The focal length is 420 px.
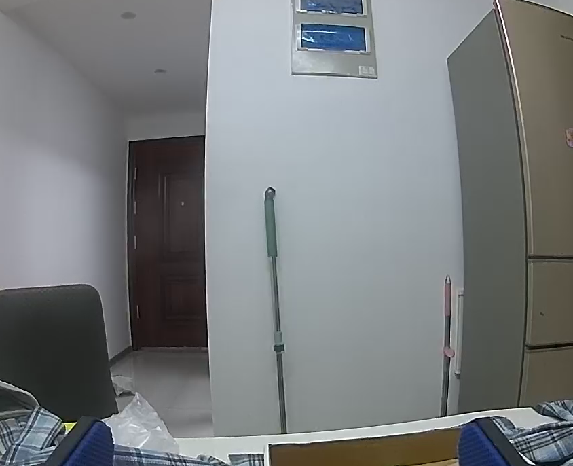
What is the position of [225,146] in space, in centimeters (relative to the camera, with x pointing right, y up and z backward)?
(-21.9, 31.9, -149.2)

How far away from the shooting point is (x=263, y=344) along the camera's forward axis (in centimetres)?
144.3

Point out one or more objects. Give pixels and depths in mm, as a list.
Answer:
- dark door (168, 242): 4048 mm
- pink-handled mop (448, 347): 1151 mm
- gold refrigerator (569, 221): 997 mm
- black chair (43, 347): 870 mm
- green-handled mop (275, 303): 1442 mm
- electrical panel (333, 26): 1527 mm

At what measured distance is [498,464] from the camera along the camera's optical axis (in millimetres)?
78

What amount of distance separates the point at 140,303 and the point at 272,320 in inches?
116.26

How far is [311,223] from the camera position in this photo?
1.482 m

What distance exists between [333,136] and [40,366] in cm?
121.0

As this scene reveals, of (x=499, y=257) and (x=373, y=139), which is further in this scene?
(x=373, y=139)

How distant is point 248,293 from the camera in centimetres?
145.5

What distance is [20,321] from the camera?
2.762 ft

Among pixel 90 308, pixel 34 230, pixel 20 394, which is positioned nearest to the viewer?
pixel 20 394

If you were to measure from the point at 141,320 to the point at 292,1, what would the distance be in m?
3.410

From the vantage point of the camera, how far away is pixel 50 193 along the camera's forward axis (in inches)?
99.34

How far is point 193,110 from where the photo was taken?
4118mm

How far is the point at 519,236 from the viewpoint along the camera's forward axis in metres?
1.063

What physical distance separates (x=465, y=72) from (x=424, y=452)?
1.379m

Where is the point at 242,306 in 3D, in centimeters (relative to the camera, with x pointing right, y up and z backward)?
(-15.7, -25.8, -145.1)

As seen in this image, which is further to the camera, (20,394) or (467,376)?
(467,376)
